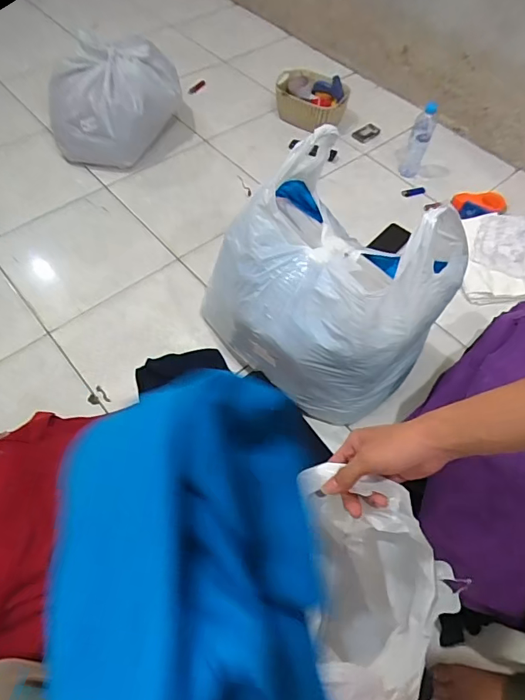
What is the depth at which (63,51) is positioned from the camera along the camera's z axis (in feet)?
4.31

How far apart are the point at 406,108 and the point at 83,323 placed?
4.474 feet

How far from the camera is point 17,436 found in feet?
2.75

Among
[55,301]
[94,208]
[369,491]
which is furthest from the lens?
[94,208]

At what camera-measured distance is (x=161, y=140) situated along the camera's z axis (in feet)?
4.57

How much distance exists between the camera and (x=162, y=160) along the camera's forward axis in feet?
4.59

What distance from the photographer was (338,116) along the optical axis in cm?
150.2

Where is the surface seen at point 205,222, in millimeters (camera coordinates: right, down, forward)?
(-165, -370, 1308)

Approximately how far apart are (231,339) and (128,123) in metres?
0.74

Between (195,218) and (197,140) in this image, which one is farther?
(197,140)

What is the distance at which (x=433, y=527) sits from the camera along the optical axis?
74.8 centimetres

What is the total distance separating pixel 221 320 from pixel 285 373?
209 millimetres

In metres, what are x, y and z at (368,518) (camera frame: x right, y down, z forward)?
(0.119, 0.189, 0.503)

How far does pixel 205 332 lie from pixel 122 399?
0.831 feet

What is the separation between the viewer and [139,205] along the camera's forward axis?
129.6 cm

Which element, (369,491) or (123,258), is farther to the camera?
(123,258)

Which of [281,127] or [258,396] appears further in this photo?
[281,127]

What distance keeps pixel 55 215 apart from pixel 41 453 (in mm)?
727

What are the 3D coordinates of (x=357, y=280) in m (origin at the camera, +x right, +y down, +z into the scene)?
(0.162, -0.118, 0.766)

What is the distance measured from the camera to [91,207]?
1287 millimetres

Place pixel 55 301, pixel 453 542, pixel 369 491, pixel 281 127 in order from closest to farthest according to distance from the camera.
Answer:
pixel 369 491 → pixel 453 542 → pixel 55 301 → pixel 281 127

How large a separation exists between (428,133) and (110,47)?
0.95 m

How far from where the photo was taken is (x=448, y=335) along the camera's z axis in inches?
44.66
